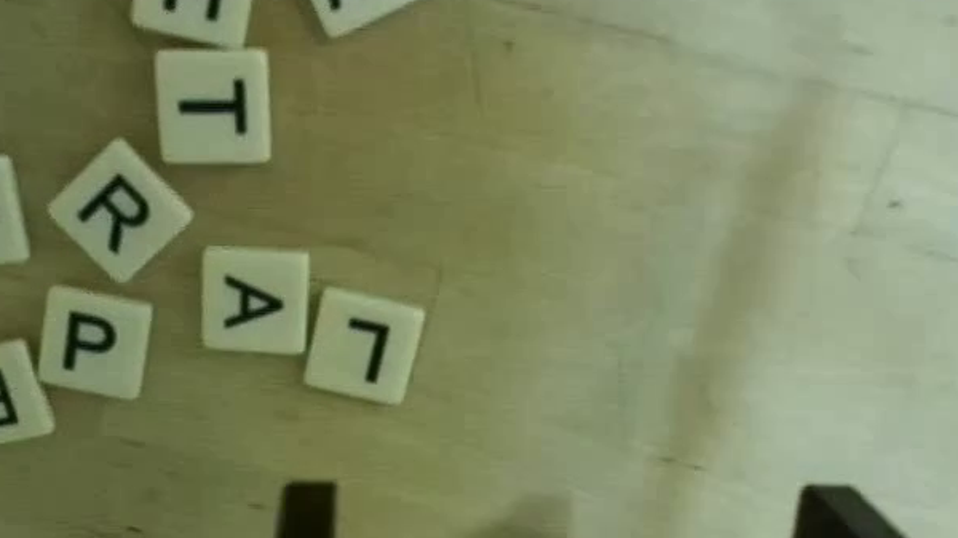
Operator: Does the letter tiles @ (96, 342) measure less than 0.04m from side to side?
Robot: yes
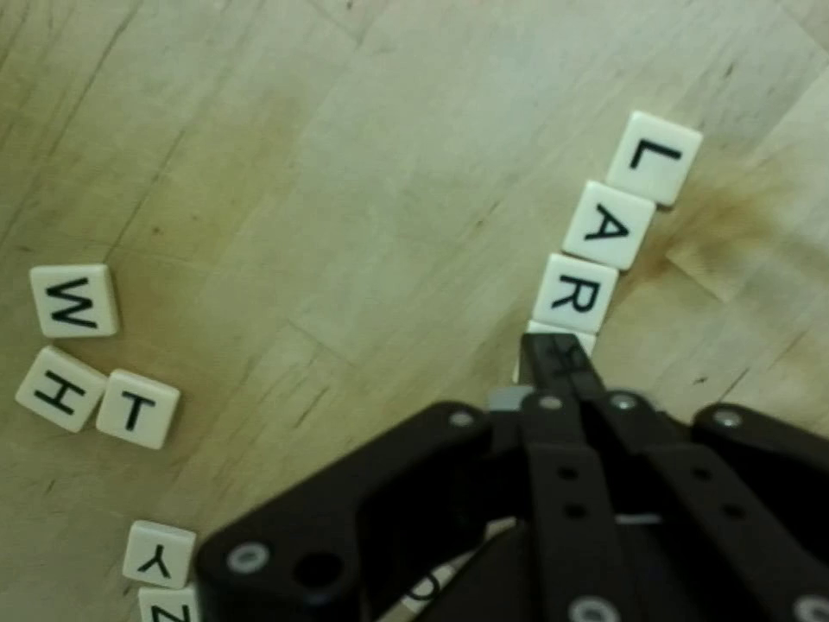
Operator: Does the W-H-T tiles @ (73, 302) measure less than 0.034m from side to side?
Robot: yes
